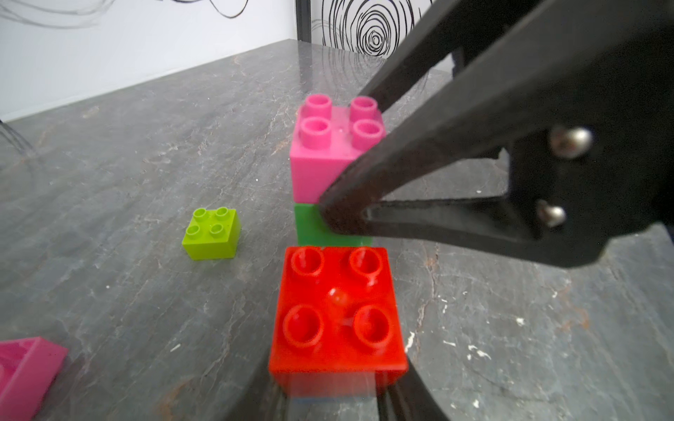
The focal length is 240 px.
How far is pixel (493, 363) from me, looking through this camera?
5.5 in

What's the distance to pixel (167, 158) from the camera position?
10.4 in

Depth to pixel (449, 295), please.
6.6 in

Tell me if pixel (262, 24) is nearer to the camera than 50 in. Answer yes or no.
Yes

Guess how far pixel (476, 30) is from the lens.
3.0 in

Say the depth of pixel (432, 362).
5.5 in

